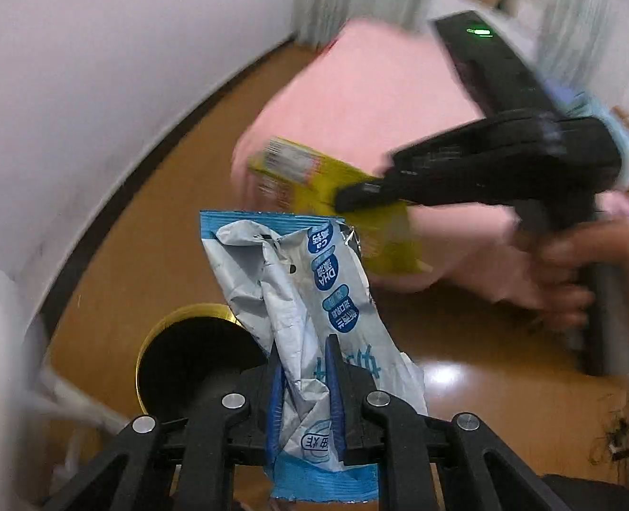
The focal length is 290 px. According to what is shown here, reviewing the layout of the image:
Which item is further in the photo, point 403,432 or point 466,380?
point 466,380

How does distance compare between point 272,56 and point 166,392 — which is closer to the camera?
point 166,392

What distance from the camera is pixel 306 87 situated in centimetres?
59.7

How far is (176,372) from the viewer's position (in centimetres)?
50.9

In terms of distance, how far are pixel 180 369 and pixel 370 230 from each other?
52.2 centimetres

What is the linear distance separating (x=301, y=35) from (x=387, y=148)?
86.58 inches

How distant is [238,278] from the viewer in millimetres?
124

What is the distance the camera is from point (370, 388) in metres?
0.084

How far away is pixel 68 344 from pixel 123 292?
24.6 centimetres

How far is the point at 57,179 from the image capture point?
0.518 meters

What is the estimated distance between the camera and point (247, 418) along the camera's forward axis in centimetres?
7.0

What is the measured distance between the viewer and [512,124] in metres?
0.086

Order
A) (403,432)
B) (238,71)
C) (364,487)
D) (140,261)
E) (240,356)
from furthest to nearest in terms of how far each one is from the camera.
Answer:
(238,71), (140,261), (240,356), (364,487), (403,432)

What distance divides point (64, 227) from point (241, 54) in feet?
4.168

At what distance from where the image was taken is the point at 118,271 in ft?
2.457

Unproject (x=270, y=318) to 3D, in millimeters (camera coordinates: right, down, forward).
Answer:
(-16, 24, 107)

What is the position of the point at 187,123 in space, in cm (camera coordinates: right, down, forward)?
(-54.5, -58.8, 109.7)

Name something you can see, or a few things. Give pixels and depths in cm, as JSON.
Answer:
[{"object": "wooden floor", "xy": [149, 259], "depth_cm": 78.7}, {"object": "round bin", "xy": [192, 349], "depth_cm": 53.6}, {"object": "crumpled blue-and-silver wrapper", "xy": [301, 307], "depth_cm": 11.2}]
